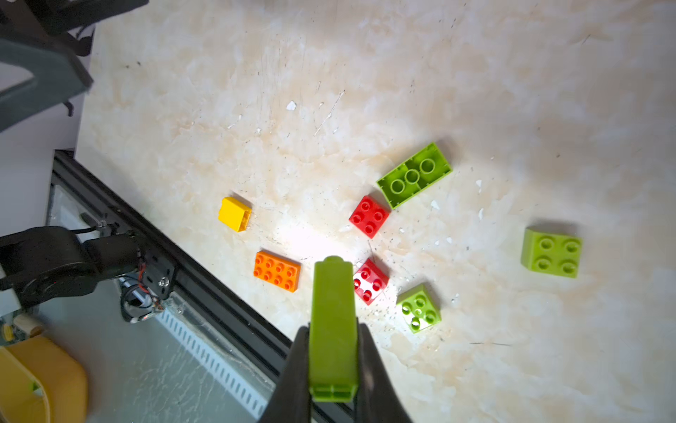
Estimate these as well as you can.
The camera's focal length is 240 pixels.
Query: In image pixel coordinates, with x growing rightward, does the lime green brick @ (x=421, y=314) have a smaller x value than the yellow brick @ (x=233, y=215)?
Result: no
Query: If an object sitting exactly at the photo's centre swapped places with the yellow brick @ (x=233, y=215), which way would the yellow brick @ (x=233, y=215) move, right or left?
Result: right
Query: Suppose a lens blur is added that grows stronger with distance from the camera. Which of the yellow brick @ (x=233, y=215) or the narrow lime-green brick @ (x=334, y=376) would be less blurred?
Result: the narrow lime-green brick
Query: Sweeping upward from the bottom border of the picture, would the yellow brick @ (x=233, y=215) be reached after the lime green brick @ (x=421, y=314)?
Result: yes
Query: Towing the narrow lime-green brick @ (x=334, y=376) and the yellow brick @ (x=233, y=215) away from the lens together, is the yellow brick @ (x=233, y=215) the trailing one?
Result: no
